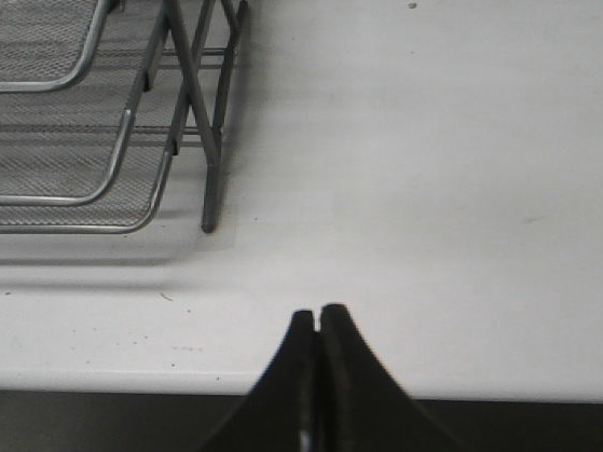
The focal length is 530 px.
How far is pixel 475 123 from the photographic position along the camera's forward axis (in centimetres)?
43.7

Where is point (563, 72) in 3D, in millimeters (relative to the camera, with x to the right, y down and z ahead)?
(230, -134, 458)

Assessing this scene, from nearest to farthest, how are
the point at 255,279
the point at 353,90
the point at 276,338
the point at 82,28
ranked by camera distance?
the point at 82,28
the point at 276,338
the point at 255,279
the point at 353,90

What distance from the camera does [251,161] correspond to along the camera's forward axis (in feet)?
1.43

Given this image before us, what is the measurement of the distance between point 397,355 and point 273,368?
269 millimetres

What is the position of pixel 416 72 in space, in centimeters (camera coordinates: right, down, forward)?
(10.5, -13.9, 47.4)

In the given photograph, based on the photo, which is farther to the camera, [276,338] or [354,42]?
[354,42]

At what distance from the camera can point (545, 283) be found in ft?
1.18

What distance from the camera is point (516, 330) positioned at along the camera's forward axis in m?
0.34

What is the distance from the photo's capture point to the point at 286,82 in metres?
0.48

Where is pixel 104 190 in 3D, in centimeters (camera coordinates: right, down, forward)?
(-11.0, -2.0, 30.0)

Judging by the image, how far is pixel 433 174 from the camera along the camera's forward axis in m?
0.41

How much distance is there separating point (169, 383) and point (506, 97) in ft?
1.15

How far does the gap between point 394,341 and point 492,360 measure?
0.06 m

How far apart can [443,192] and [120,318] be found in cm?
25.2

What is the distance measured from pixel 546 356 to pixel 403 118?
0.713 feet

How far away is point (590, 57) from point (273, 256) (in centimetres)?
33.7

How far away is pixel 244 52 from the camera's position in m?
0.51

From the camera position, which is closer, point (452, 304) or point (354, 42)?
point (452, 304)

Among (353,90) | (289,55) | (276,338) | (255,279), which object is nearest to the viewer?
(276,338)

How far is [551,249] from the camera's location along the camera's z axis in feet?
1.22

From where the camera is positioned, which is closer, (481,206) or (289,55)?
(481,206)

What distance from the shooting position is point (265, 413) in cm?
7.6
